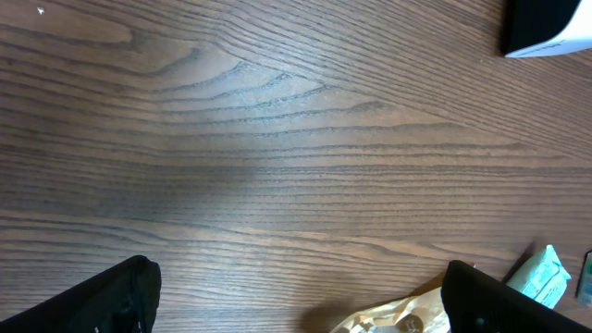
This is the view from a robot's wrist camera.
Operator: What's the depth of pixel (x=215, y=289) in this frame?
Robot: 23.9 cm
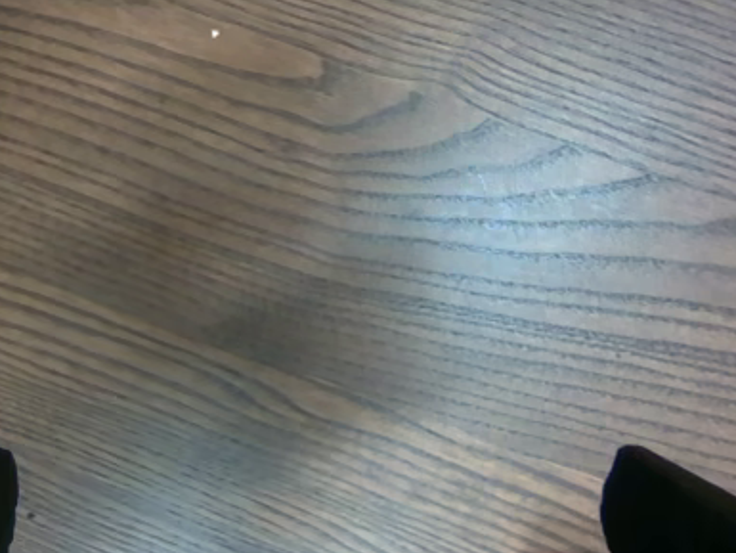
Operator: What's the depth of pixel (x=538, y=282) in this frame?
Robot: 25.2 cm
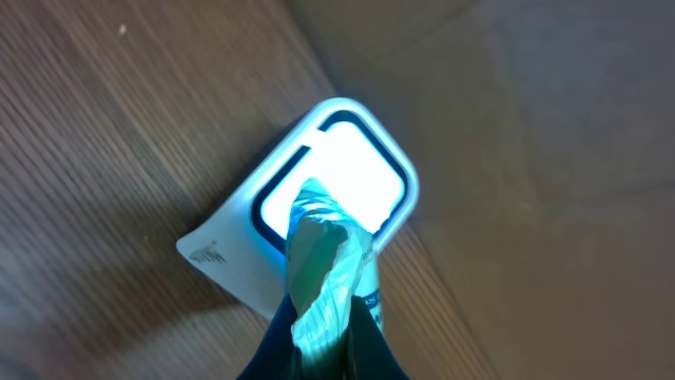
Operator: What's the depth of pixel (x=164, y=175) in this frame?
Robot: 21.1 cm
